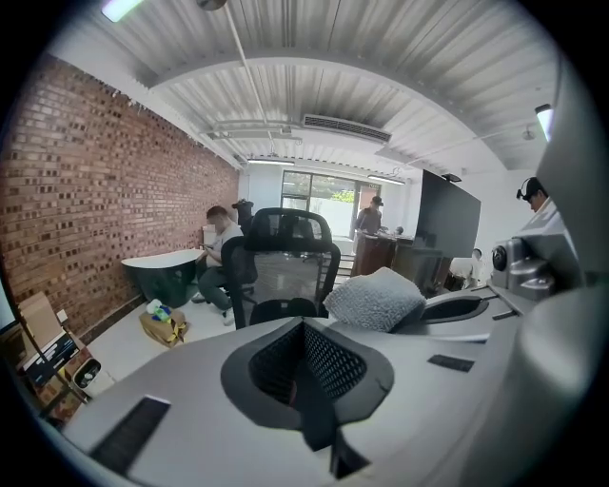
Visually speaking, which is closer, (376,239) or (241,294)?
(241,294)

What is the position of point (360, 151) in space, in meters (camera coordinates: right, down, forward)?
(1.062, -1.736, 2.400)

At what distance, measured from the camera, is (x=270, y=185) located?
4.19 m

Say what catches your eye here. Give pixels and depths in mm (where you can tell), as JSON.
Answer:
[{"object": "chair", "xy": [284, 266], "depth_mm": 573}, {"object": "cloth", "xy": [376, 297]}]

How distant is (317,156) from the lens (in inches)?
139.77

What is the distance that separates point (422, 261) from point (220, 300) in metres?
2.09

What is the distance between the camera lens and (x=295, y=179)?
4.27 m

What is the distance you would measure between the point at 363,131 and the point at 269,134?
1.59 metres

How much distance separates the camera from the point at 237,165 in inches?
140.91

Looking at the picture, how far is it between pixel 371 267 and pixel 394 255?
0.27 m

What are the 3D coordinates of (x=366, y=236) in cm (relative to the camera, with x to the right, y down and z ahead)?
(62.3, -5.4, 137.8)

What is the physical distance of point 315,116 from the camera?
65.33 inches

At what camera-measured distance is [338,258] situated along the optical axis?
25.29 inches

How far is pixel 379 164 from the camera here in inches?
130.77

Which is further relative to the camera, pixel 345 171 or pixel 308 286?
pixel 345 171

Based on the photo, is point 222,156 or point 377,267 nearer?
point 377,267

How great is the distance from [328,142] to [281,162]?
143.4 centimetres

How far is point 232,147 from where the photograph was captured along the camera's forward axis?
2.70m
